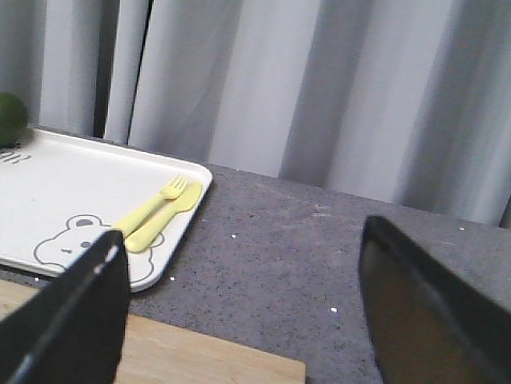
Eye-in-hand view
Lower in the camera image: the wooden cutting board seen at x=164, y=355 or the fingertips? The wooden cutting board seen at x=164, y=355.
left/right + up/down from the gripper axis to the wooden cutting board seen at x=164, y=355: Left: 2.3 inches; down: 9.0 inches.
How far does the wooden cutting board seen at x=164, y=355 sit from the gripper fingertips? Approximately 12.3 inches.
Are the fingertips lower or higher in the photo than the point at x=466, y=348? Higher.
